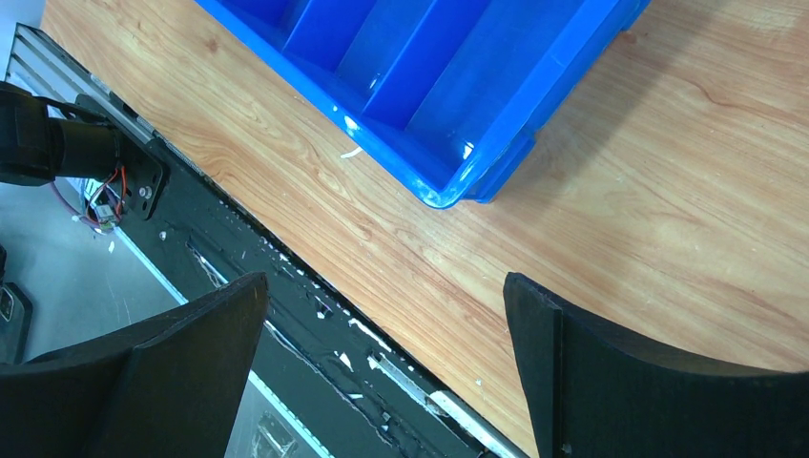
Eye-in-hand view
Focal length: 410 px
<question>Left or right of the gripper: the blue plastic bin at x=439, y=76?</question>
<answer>right</answer>
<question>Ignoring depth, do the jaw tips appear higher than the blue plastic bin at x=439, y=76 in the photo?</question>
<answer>no</answer>
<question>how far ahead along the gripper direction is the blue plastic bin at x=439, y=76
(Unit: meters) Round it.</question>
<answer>0.19</answer>
